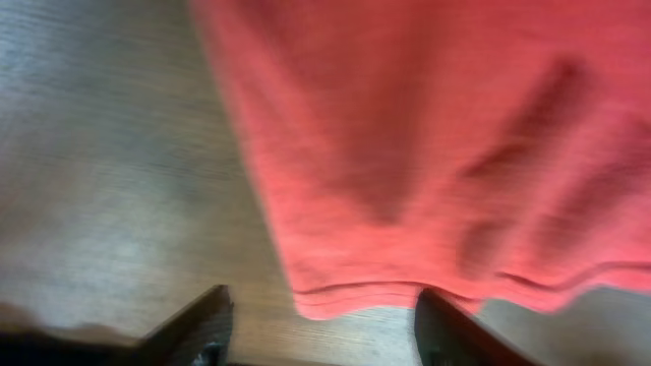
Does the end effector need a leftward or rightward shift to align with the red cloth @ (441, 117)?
Right!
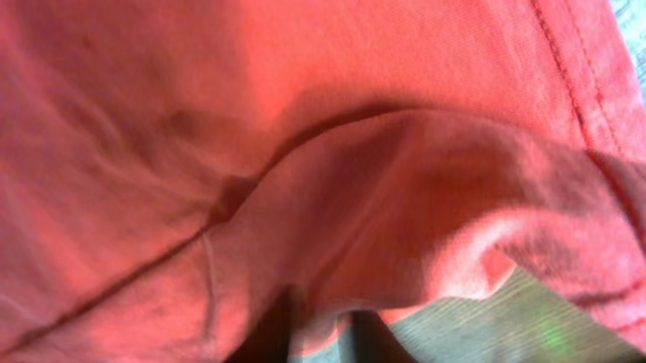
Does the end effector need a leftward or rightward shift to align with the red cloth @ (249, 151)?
Left!
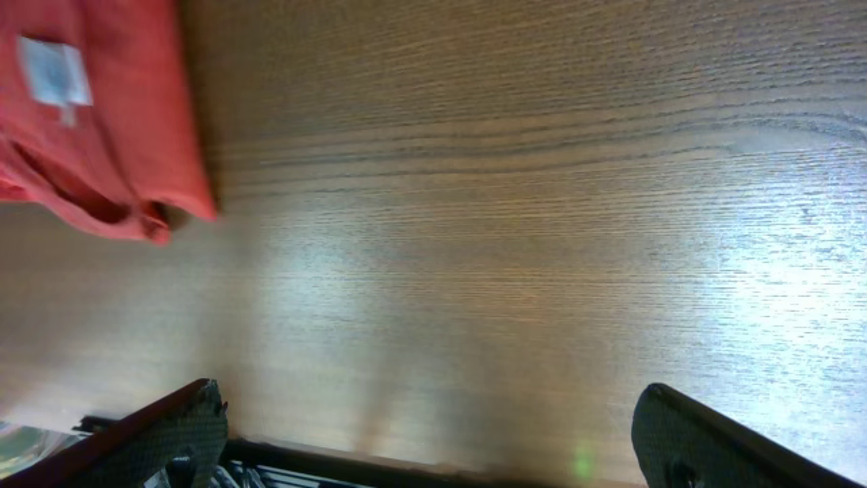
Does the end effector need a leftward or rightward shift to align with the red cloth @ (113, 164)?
Left!
